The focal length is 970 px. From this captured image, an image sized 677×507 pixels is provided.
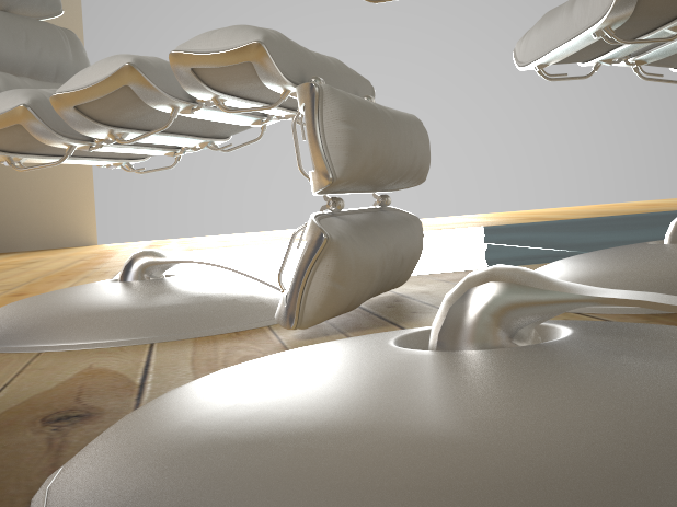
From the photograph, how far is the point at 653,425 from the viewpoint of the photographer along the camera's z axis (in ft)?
1.45

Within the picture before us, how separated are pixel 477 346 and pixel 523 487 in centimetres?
18

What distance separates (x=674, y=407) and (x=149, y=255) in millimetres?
1101

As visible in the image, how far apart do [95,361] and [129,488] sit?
652 mm

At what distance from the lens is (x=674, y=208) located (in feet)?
16.3

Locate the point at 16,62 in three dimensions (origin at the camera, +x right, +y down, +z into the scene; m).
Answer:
(-0.52, -0.31, 1.55)

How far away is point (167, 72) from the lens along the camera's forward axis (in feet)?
4.15

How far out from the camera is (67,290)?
1.44 m

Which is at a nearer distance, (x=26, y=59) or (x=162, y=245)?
(x=26, y=59)

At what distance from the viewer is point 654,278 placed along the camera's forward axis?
1.19 metres

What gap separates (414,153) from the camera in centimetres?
143

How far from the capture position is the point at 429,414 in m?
0.47

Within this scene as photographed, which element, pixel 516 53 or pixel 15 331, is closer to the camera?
pixel 15 331

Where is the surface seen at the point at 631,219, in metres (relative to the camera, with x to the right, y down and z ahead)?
(1.20, -0.14, 3.96)

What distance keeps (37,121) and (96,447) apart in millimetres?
750

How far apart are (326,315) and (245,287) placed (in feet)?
0.91

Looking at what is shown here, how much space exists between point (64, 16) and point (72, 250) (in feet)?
5.90

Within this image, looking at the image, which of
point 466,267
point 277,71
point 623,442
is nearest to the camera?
point 623,442

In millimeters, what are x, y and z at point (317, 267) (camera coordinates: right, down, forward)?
(-25, 16, 1135)

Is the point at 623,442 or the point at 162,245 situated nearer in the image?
the point at 623,442

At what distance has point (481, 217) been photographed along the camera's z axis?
20.5ft

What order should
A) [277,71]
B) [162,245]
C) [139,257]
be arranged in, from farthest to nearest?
[162,245] → [139,257] → [277,71]

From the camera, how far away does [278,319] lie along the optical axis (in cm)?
117
